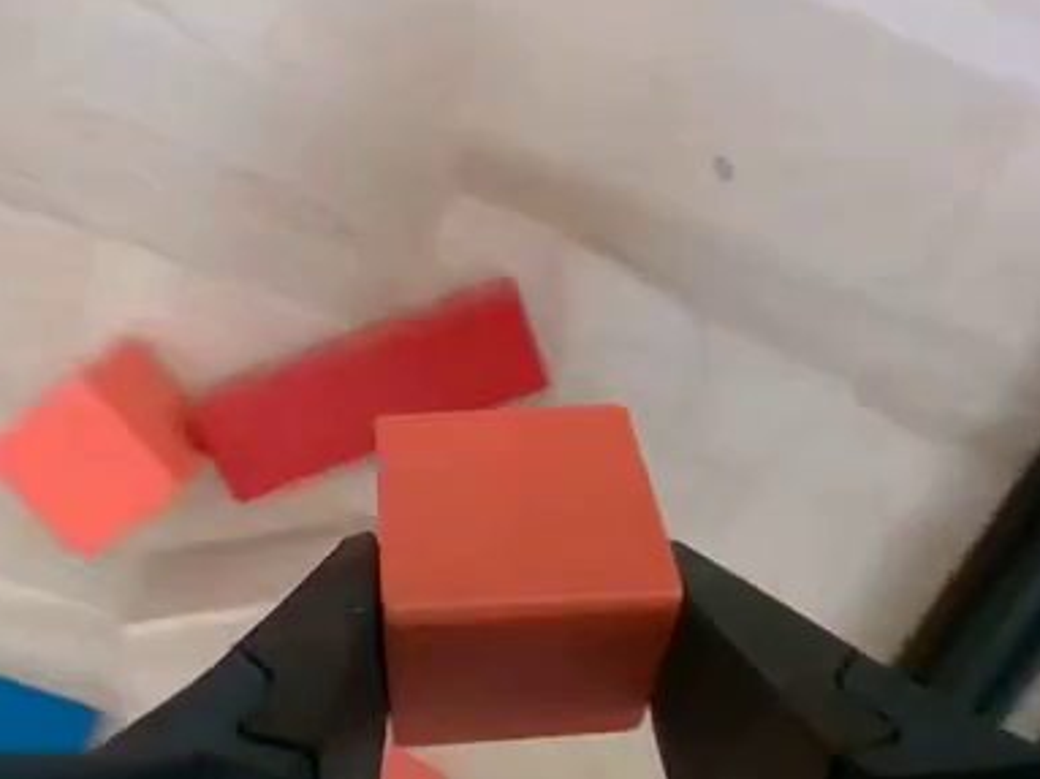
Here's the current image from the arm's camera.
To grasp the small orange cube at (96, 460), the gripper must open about 0.039 metres.
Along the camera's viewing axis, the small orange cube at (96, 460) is 0.177 metres out.
